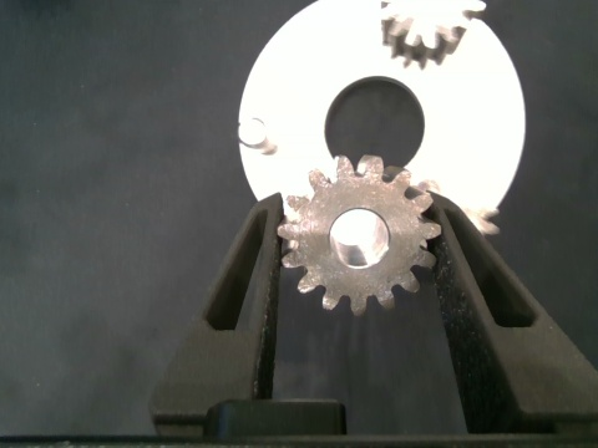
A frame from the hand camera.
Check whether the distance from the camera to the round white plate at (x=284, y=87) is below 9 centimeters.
no
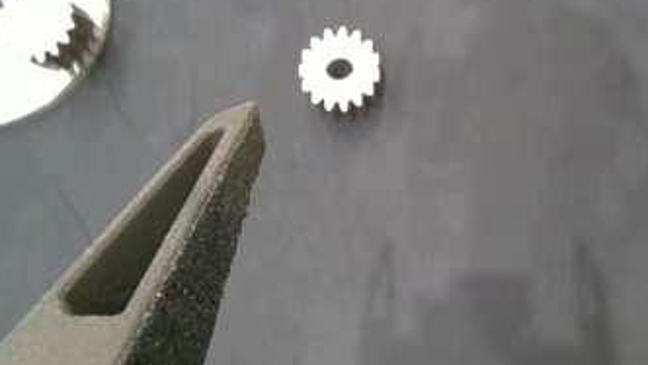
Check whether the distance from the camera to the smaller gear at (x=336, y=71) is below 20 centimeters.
no
